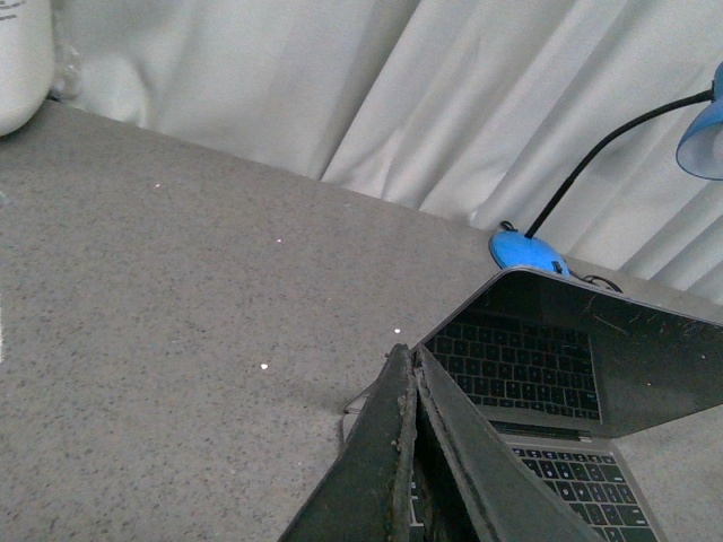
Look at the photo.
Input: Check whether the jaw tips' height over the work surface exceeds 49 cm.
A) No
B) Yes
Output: A)
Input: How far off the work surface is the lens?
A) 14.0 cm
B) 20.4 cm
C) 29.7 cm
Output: C)
